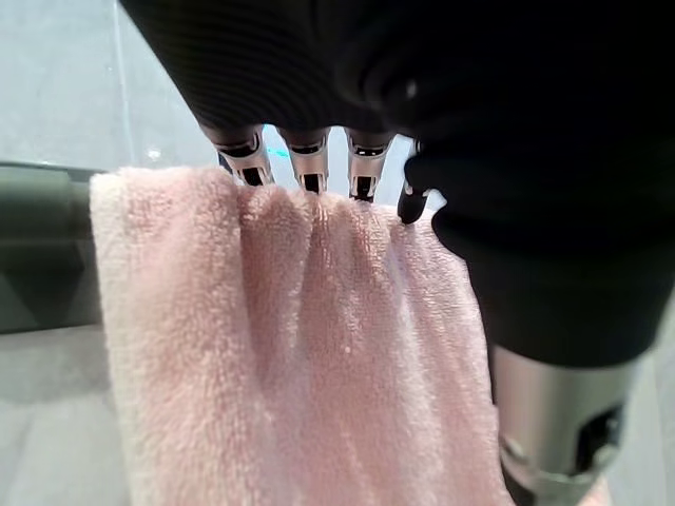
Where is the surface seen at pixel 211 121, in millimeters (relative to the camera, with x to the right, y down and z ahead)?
(-42, -48, 105)

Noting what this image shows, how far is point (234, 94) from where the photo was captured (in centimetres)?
8.9

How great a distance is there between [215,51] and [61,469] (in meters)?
0.190

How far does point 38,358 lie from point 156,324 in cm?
6.7

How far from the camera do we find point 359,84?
6.5cm

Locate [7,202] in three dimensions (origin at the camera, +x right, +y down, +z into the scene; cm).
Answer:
(-12.0, -2.5, 11.7)

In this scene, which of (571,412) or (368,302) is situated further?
(368,302)

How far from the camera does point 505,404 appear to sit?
73 millimetres

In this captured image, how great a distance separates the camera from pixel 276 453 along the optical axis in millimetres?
155

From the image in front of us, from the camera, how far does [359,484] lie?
6.93 inches

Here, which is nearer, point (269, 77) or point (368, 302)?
point (269, 77)

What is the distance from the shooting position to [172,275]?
0.448ft

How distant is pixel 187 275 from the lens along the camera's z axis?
137 mm

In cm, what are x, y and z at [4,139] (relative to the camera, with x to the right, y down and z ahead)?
(-15.8, -6.2, 15.2)

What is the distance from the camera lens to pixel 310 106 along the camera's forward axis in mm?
90

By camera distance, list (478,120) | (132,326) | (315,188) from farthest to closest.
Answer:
1. (315,188)
2. (132,326)
3. (478,120)

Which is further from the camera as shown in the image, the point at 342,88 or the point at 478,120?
the point at 342,88

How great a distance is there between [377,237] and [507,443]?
12.5 cm

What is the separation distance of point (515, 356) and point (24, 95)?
0.235 meters

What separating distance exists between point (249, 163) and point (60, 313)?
11.6 centimetres

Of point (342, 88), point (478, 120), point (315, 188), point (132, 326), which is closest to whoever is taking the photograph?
point (478, 120)

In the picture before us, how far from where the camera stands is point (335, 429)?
0.176 meters
